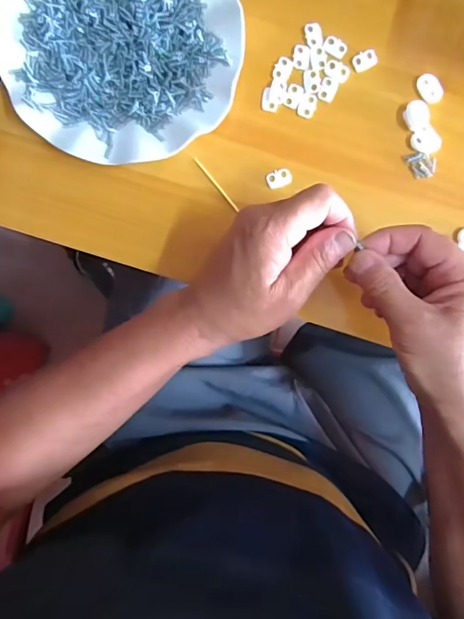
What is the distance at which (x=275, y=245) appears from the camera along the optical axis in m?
0.28

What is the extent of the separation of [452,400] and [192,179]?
250mm

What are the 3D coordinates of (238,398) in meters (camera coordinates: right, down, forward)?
(0.007, 0.085, 0.455)

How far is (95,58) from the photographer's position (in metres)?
0.34

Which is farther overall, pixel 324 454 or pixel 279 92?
pixel 324 454

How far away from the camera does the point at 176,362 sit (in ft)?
1.02

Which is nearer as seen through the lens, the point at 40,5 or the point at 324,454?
the point at 40,5

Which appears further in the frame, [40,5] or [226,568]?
[40,5]

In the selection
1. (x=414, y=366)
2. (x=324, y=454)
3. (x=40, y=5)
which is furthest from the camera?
(x=324, y=454)

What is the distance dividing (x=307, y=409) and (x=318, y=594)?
0.19 metres

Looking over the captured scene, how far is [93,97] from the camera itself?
34.4 cm

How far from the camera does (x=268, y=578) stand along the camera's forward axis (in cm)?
28.4

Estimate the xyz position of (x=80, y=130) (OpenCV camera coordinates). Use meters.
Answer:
(-0.116, -0.139, 0.346)

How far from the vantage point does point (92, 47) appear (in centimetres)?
34.0

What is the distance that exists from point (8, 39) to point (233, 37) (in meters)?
0.17

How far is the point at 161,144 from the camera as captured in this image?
1.133 feet

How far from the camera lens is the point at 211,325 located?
0.30 meters

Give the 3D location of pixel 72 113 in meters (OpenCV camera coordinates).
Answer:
(-0.122, -0.151, 0.344)

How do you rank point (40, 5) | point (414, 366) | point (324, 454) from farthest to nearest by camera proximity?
point (324, 454)
point (40, 5)
point (414, 366)

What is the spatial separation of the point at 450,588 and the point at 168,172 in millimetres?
371

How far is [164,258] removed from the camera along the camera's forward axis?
1.224ft

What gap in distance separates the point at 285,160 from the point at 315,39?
9.8 centimetres

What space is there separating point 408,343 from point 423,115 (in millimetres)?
189
